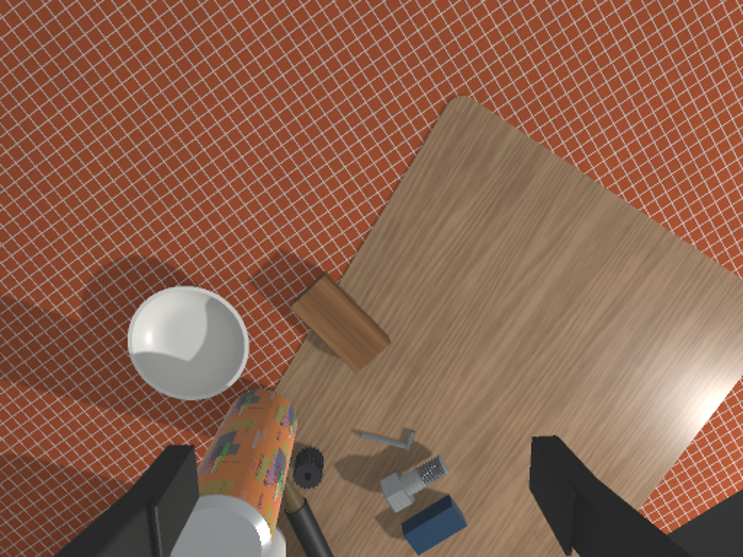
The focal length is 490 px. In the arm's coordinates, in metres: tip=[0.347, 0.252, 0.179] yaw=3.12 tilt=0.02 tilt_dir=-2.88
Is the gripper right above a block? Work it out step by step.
Block: at (340, 322)
Spot straight below the gripper: (356, 315)
Gap right in the picture ≈ -0.012 m
Gap up in the picture ≈ -0.004 m
Picture right, in the arm's axes = (cos(yaw), sin(yaw)) = (cos(3.12), sin(3.12)) = (-1.000, 0.022)
Picture up, in the arm's axes = (-sin(yaw), cos(yaw)) = (-0.022, -1.000)
Move = gap right * picture right + gap up * picture up = -0.012 * (-1.000, 0.022) + (-0.004) * (-0.022, -1.000) = (0.012, 0.004) m
Goal = tip + move = (0.347, 0.252) + (0.012, 0.004) = (0.359, 0.256) m
Length of the move = sqrt(0.012^2 + 0.004^2) = 0.013 m
Lined up (within 0.02 m)? 0.013 < 0.02, so yes
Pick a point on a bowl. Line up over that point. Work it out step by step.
Bowl: at (187, 343)
Spot straight below the gripper: (356, 315)
Gap right in the picture ≈ -0.124 m
Gap up in the picture ≈ -0.021 m
Picture right, in the arm's axes = (cos(yaw), sin(yaw)) = (cos(3.12), sin(3.12)) = (-1.000, 0.022)
Picture up, in the arm's axes = (-sin(yaw), cos(yaw)) = (-0.022, -1.000)
Move = gap right * picture right + gap up * picture up = -0.124 * (-1.000, 0.022) + (-0.021) * (-0.022, -1.000) = (0.124, 0.018) m
Goal = tip + move = (0.347, 0.252) + (0.124, 0.018) = (0.471, 0.270) m
Length of the move = sqrt(0.124^2 + 0.018^2) = 0.125 m
Already lined up (within 0.02 m)? 0.125 >= 0.02, so no
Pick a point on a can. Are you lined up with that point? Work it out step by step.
Can: at (241, 480)
Spot straight below the gripper: (356, 315)
Gap right in the picture ≈ -0.064 m
Gap up in the picture ≈ -0.060 m
Picture right, in the arm's axes = (cos(yaw), sin(yaw)) = (cos(3.12), sin(3.12)) = (-1.000, 0.022)
Picture up, in the arm's axes = (-sin(yaw), cos(yaw)) = (-0.022, -1.000)
Move = gap right * picture right + gap up * picture up = -0.064 * (-1.000, 0.022) + (-0.060) * (-0.022, -1.000) = (0.065, 0.059) m
Goal = tip + move = (0.347, 0.252) + (0.065, 0.059) = (0.412, 0.311) m
Length of the move = sqrt(0.065^2 + 0.059^2) = 0.088 m
Lined up (within 0.02 m)? 0.088 >= 0.02, so no
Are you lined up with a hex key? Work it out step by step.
Hex key: at (391, 441)
Spot straight below the gripper: (356, 315)
Gap right in the picture ≈ 0.024 m
Gap up in the picture ≈ -0.106 m
Picture right, in the arm's axes = (cos(yaw), sin(yaw)) = (cos(3.12), sin(3.12)) = (-1.000, 0.022)
Picture up, in the arm's axes = (-sin(yaw), cos(yaw)) = (-0.022, -1.000)
Move = gap right * picture right + gap up * picture up = 0.024 * (-1.000, 0.022) + (-0.106) * (-0.022, -1.000) = (-0.022, 0.107) m
Goal = tip + move = (0.347, 0.252) + (-0.022, 0.107) = (0.325, 0.359) m
Length of the move = sqrt((-0.022)^2 + 0.107^2) = 0.109 m
Lined up (within 0.02 m)? 0.109 >= 0.02, so no
